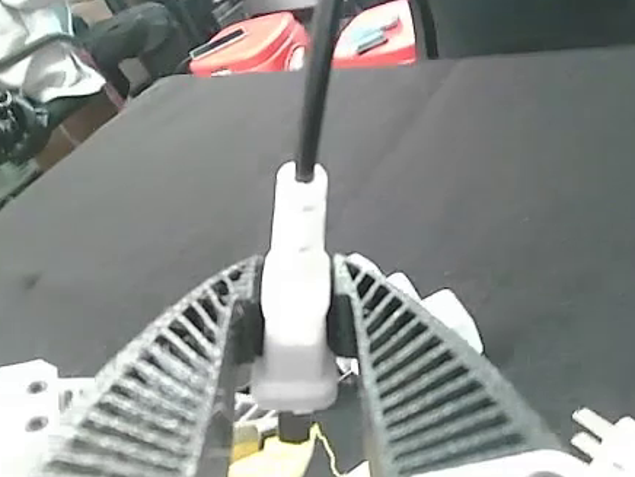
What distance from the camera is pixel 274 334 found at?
12.1 centimetres

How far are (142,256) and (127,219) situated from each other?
77mm

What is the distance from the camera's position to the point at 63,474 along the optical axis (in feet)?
0.28

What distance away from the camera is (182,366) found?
101 mm

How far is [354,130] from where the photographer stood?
21.28 inches

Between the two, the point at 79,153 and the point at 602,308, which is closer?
the point at 602,308

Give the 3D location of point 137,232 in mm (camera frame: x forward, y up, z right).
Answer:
(555, 5, -149)

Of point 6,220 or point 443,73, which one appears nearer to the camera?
point 443,73

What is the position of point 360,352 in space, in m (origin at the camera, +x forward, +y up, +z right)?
(0.107, -0.018, 0.007)

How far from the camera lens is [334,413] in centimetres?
32.0

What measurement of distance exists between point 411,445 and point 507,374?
222 millimetres

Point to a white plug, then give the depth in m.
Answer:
(294, 337), 0.120 m

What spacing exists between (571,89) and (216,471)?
430mm

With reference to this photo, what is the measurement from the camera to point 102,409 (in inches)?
3.65

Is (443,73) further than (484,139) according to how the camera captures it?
Yes

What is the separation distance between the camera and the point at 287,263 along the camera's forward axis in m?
0.12

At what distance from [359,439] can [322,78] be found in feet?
0.73

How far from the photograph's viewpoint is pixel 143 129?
75.4cm
